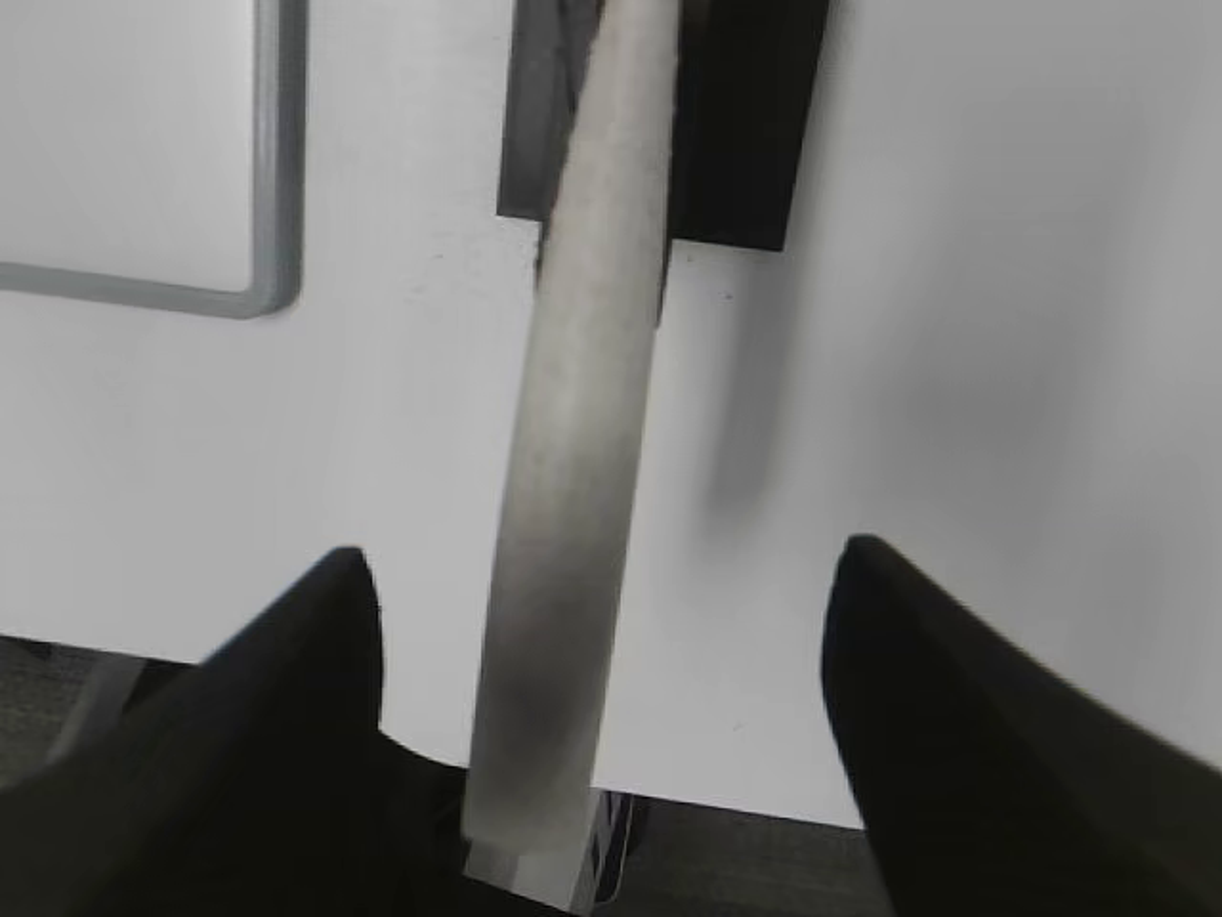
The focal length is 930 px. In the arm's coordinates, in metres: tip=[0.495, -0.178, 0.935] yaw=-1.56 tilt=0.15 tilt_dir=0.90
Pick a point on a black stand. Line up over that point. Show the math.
Black stand: pixel (745, 115)
Going straight down, the gripper lands at: (611, 589)
Gap right in the picture ≈ 0.021 m
Gap up in the picture ≈ 0.060 m
Picture right, in the arm's axes = (cos(yaw), sin(yaw)) = (cos(-1.56), sin(-1.56)) = (0.011, -1.000)
Picture up, in the arm's axes = (-sin(yaw), cos(yaw)) = (1.000, 0.011)
Move = gap right × picture right + gap up × picture up = 0.021 × (0.011, -1.000) + 0.060 × (1.000, 0.011) = (0.060, -0.020) m
Target = tip + move = (0.495, -0.178) + (0.060, -0.020) = (0.555, -0.198) m
Length of the move = √(0.060² + (-0.020)²) = 0.063 m
Lined up before moving (within 0.02 m)? 0.063 ≥ 0.02, so no
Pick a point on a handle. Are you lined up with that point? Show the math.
Handle: pixel (573, 442)
Going straight down, the gripper lands at: (611, 589)
Gap right in the picture ≈ -0.006 m
Gap up in the picture ≈ 0.021 m
Picture right, in the arm's axes = (cos(yaw), sin(yaw)) = (cos(-1.56), sin(-1.56)) = (0.011, -1.000)
Picture up, in the arm's axes = (-sin(yaw), cos(yaw)) = (1.000, 0.011)
Move = gap right × picture right + gap up × picture up = -0.006 × (0.011, -1.000) + 0.021 × (1.000, 0.011) = (0.021, 0.006) m
Target = tip + move = (0.495, -0.178) + (0.021, 0.006) = (0.516, -0.172) m
Length of the move = √(0.021² + 0.006²) = 0.022 m
Lined up (within 0.02 m)? 0.022 ≥ 0.02, so no
